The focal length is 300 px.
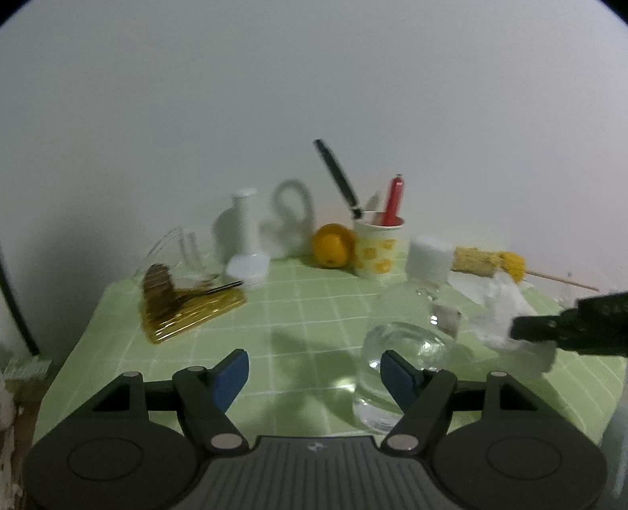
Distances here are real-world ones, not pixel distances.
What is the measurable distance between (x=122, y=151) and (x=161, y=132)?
68mm

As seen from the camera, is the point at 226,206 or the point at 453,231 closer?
the point at 226,206

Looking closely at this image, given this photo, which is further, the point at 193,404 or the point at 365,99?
the point at 365,99

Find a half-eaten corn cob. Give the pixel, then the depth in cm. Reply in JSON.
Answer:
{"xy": [491, 262], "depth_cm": 39.2}

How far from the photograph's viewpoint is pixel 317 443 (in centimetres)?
5.7

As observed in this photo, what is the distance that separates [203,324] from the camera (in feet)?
0.98

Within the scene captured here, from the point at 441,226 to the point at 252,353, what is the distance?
1.246ft

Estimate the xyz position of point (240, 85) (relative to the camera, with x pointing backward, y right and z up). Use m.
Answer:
(-0.348, -0.099, 0.232)

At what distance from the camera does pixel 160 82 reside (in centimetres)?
32.2

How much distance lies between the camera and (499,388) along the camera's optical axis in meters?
0.07

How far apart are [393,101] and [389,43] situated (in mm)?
97

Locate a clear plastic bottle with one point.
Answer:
[399,346]

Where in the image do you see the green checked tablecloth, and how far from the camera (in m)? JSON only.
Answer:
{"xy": [307, 314], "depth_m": 0.321}

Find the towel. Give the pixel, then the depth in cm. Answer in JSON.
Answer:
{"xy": [503, 310], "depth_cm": 18.8}

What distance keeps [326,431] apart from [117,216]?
16.26 inches

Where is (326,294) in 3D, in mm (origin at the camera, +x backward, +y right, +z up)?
(-360, 16, -48)

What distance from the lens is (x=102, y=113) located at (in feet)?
1.04

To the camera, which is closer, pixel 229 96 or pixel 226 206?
pixel 229 96

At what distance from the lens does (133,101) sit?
1.061 feet

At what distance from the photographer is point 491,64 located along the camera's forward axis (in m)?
0.37

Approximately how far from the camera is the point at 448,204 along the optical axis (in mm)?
465

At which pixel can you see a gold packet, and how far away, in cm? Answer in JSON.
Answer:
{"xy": [191, 310], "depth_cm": 30.1}

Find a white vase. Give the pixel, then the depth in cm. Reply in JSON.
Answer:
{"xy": [245, 234], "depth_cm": 37.9}
